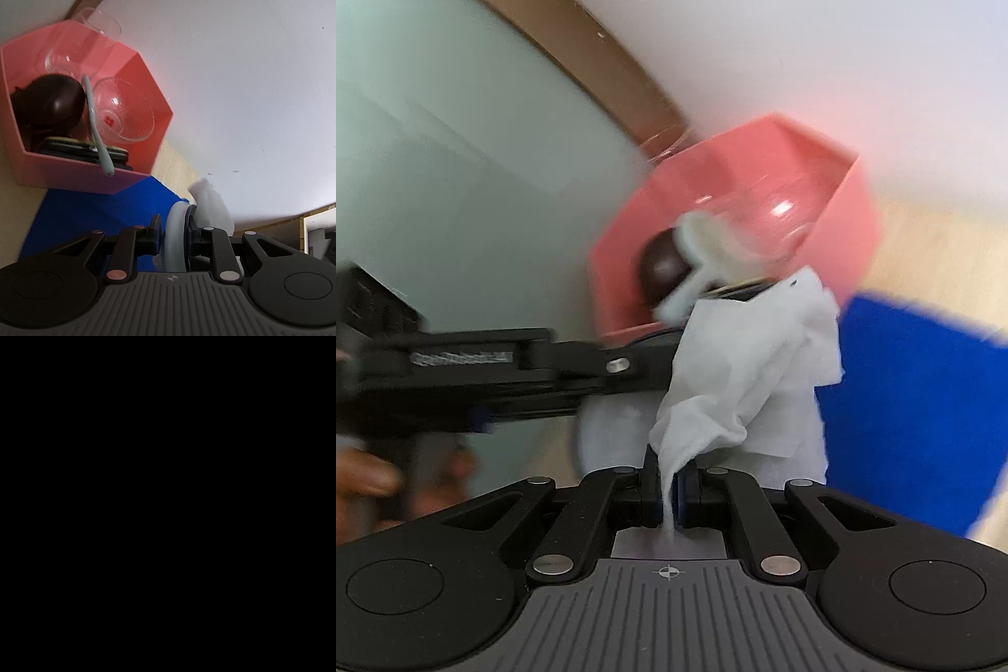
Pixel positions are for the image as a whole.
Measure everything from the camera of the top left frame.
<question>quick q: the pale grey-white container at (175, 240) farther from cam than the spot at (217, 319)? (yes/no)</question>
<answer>yes</answer>
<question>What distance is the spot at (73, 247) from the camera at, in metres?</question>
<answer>0.077 metres</answer>
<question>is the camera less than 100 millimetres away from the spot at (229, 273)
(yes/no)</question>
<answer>yes</answer>
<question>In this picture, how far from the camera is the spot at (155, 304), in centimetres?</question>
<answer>4.6 centimetres</answer>
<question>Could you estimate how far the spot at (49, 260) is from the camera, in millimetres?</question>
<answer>62 millimetres</answer>
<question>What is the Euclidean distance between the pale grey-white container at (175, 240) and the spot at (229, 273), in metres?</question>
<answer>0.057 metres</answer>
